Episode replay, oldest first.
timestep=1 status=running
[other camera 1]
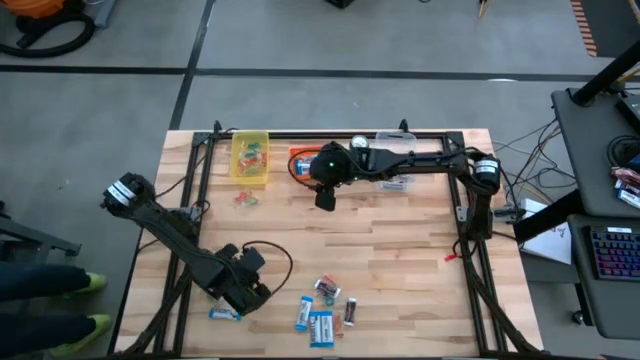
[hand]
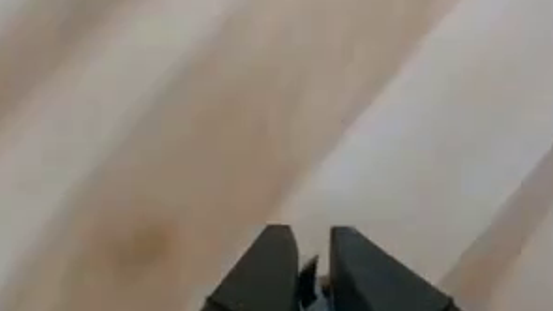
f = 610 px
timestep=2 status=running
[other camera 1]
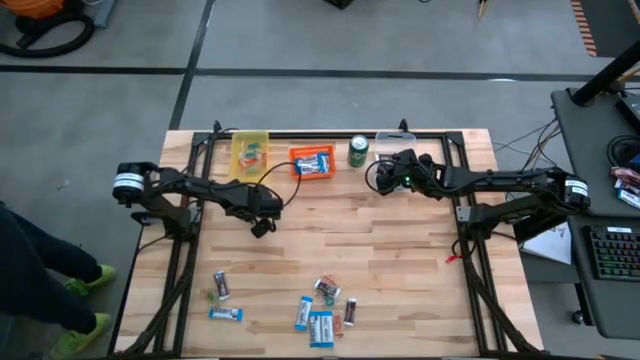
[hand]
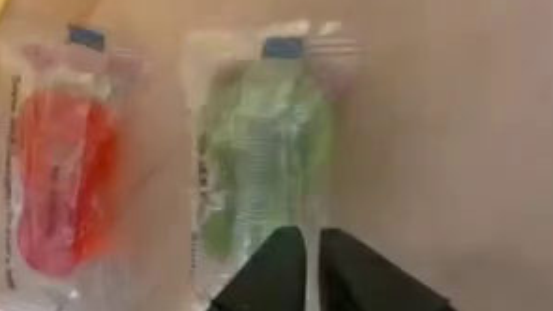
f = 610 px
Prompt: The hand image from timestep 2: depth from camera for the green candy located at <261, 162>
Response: 4.7 inches

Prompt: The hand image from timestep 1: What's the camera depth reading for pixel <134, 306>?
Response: 6.1 inches

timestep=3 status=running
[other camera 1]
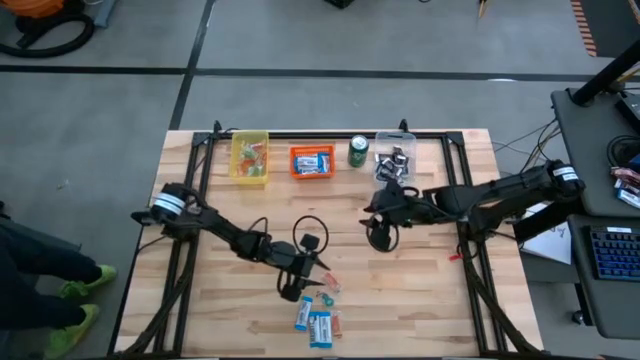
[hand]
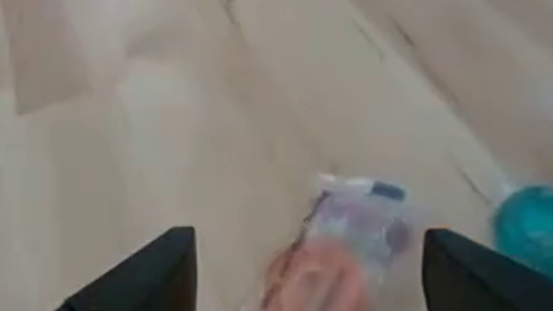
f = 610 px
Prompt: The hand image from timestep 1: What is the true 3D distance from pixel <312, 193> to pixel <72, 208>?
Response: 2.4 inches

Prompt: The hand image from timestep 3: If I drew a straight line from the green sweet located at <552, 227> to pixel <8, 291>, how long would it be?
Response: 5.6 inches

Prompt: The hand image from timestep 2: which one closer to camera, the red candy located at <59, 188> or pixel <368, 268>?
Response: pixel <368, 268>

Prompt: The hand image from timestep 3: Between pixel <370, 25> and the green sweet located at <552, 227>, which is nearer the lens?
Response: the green sweet located at <552, 227>

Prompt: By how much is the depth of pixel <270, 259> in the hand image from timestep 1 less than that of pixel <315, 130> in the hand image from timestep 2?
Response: 1.0 inches

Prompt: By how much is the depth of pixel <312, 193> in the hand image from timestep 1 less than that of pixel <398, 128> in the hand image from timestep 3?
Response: 1.3 inches

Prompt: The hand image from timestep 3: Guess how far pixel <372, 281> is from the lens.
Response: 6.1 inches

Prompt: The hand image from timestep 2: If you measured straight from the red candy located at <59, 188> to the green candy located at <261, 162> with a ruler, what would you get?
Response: 2.0 inches

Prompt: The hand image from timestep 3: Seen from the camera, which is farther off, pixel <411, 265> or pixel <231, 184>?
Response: pixel <231, 184>

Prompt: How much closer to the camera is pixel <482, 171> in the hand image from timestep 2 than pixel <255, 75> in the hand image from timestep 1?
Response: 1.8 inches

